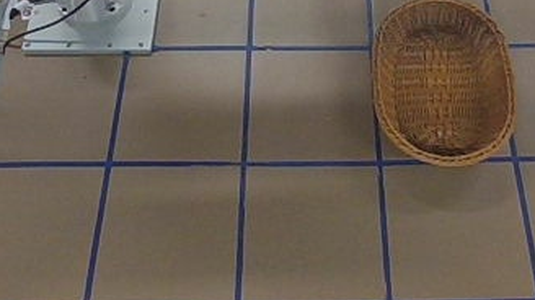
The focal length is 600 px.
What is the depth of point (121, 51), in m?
1.179
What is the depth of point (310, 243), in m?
0.996
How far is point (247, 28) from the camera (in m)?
1.207
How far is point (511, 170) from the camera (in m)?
1.054
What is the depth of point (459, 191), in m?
1.035
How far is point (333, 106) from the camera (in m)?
1.119
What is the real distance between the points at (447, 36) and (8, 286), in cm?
88.7
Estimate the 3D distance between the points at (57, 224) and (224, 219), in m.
0.281
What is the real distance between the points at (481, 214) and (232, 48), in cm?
55.7
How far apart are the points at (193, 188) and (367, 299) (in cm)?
34.8
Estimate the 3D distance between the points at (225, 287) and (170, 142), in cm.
27.9
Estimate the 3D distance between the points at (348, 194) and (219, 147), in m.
0.246
